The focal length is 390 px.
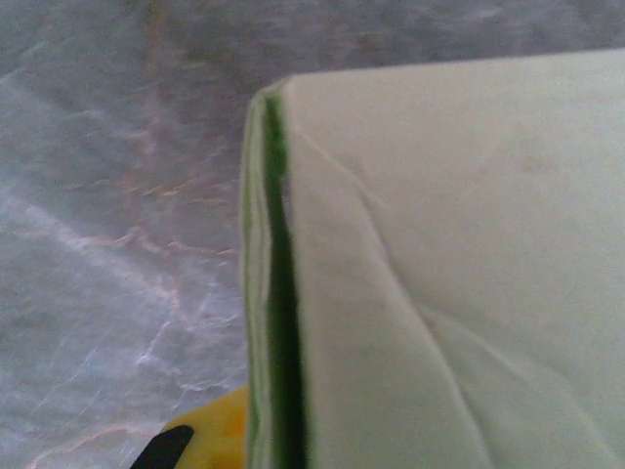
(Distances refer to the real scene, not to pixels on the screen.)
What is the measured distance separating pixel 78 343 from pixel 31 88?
0.081 metres

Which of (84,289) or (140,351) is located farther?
(140,351)

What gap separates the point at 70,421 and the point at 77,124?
0.116 meters

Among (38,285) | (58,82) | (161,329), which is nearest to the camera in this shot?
(58,82)

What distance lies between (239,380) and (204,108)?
0.115m

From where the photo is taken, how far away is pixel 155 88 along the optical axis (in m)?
0.092

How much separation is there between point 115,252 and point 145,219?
1.4cm

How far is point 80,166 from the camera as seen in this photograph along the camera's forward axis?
0.096 meters

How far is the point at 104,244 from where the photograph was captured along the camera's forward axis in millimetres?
109

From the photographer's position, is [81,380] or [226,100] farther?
[81,380]

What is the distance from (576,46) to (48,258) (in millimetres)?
177

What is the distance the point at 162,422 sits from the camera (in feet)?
0.535

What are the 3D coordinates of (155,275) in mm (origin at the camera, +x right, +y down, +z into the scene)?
(-48, 12, 121)

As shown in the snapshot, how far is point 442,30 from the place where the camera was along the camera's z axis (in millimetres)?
108

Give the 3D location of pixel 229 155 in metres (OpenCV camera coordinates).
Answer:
(-0.022, -0.022, 0.107)

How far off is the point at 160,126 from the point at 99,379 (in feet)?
0.318

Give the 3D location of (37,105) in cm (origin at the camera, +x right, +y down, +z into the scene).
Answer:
(-6.1, -2.9, 8.6)

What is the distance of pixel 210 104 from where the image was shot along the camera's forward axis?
0.098 meters

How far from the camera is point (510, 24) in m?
0.114

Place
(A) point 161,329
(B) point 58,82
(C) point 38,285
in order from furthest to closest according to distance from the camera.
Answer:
(A) point 161,329 > (C) point 38,285 > (B) point 58,82

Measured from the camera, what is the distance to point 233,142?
0.106 metres

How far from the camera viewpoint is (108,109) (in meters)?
0.091

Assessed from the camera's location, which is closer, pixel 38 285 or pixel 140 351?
pixel 38 285
